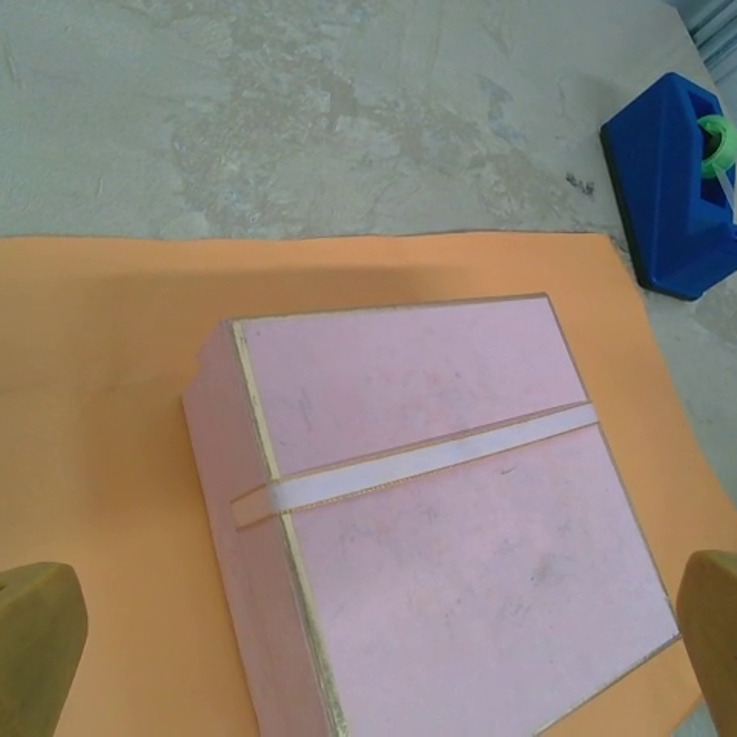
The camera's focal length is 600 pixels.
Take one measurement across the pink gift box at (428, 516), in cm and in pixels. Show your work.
Physical size ≈ 15.7 cm
Opposite edges: (221, 565), (616, 473)
Size in the image = √((616 − 221)² + (565 − 473)²) = 406 px
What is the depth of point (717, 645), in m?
0.09
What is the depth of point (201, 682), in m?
0.20
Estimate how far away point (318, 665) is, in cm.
16.2
